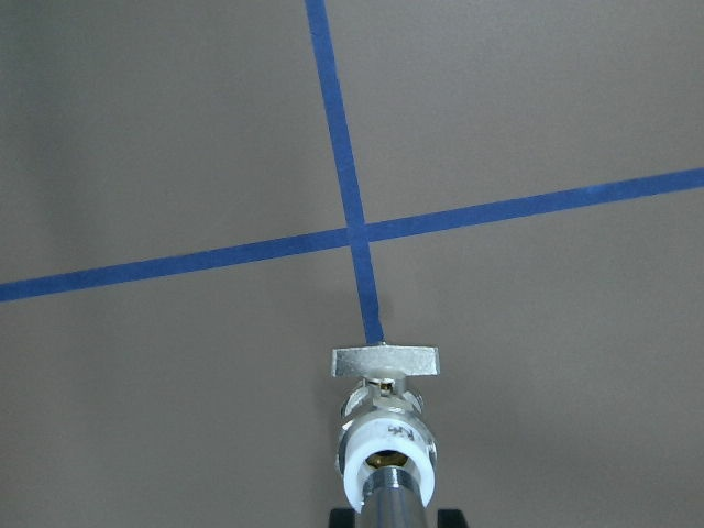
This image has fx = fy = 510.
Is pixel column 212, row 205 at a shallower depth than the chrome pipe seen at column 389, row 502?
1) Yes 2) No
2) No
